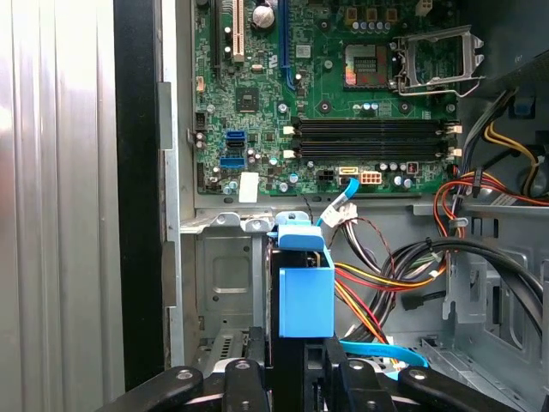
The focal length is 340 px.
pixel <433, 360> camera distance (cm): 29.9
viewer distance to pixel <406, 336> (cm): 33.8
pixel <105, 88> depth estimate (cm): 32.6
